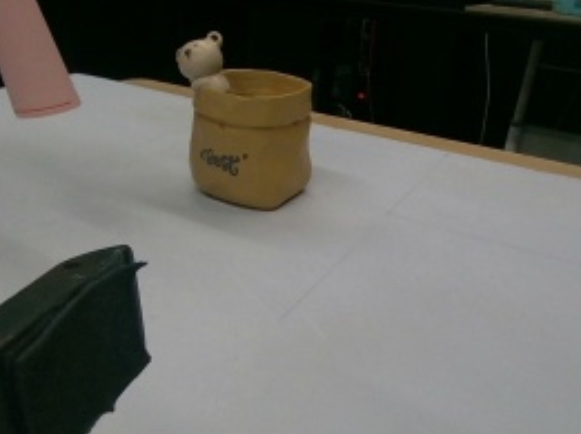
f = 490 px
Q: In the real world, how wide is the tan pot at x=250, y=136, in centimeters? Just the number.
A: 7.7
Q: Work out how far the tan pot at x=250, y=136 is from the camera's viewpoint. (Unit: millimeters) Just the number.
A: 300
